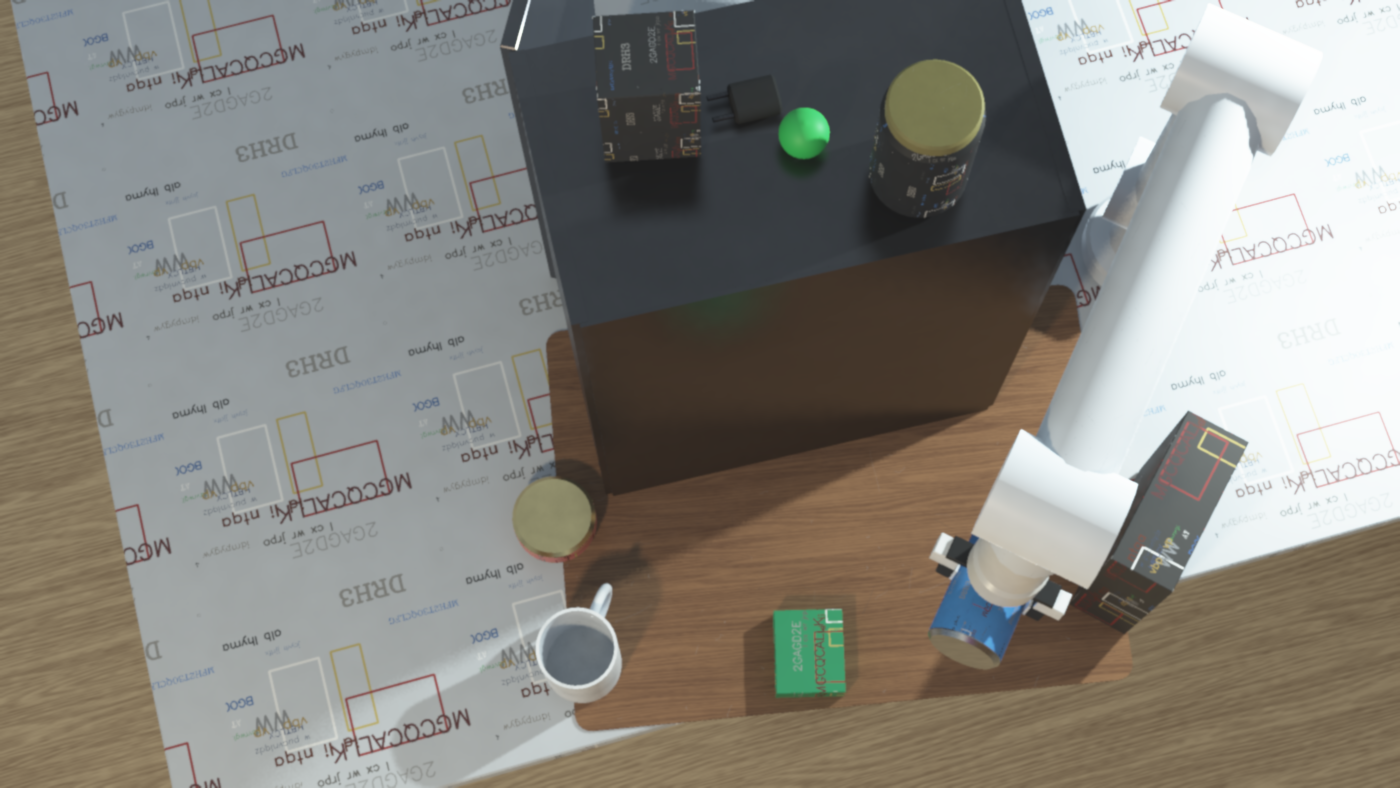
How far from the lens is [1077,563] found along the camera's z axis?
1.531 metres

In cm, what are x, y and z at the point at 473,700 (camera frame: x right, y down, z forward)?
(-22.9, 31.0, 207.7)

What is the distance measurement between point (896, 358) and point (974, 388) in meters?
0.198

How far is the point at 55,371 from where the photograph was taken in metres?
3.117

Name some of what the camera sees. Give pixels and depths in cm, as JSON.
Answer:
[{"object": "box", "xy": [648, 85], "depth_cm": 152.2}]

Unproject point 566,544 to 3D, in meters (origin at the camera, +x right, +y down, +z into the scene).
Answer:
(-0.135, 0.152, 2.083)

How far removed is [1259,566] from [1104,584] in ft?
3.764

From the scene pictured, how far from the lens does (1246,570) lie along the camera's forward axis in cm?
302.3

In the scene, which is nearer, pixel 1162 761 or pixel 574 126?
pixel 574 126

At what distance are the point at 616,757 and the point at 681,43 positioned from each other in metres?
1.624

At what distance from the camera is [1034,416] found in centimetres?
215.5

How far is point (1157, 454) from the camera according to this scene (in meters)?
2.003

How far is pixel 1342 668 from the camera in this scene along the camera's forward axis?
2.981 meters

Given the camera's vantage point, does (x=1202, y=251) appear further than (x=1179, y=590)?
No

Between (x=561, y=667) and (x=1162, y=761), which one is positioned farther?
(x=1162, y=761)

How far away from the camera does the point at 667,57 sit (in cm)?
152.8

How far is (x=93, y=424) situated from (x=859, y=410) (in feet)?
4.937

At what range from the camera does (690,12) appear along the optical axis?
60.56 inches
